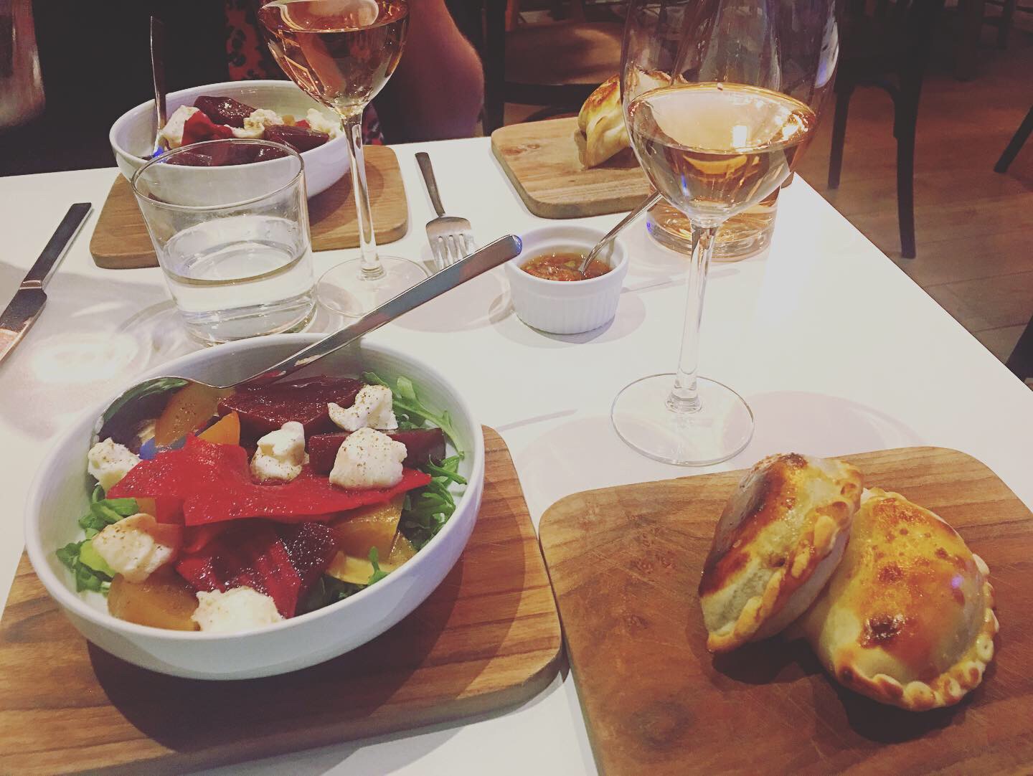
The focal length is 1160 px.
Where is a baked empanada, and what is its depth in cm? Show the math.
Pixel: (904, 609)
Endpoints: (887, 493), (918, 710)
Size in the image = √((918 − 887)² + (710 − 493)²) = 219 px
True size ≈ 8.3 cm
Distance = focal length × true size ÷ size in the image = 1160 × 8.3 ÷ 219 = 44.0 cm
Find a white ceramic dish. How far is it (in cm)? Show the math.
Pixel: (288, 635)
Endpoints: (44, 585), (483, 473)
Size in the image = √((483 − 44)² + (585 − 473)²) = 453 px
True size ≈ 17.0 cm
Distance = focal length × true size ÷ size in the image = 1160 × 17.0 ÷ 453 = 43.5 cm
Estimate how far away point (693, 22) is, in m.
0.542
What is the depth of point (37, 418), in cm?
60.7
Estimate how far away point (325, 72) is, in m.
0.647
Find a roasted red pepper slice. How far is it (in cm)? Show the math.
Pixel: (234, 485)
Endpoints: (123, 480), (427, 483)
Size in the image = √((427 − 123)² + (483 − 480)²) = 304 px
True size ≈ 12.1 cm
Distance = focal length × true size ÷ size in the image = 1160 × 12.1 ÷ 304 = 46.2 cm
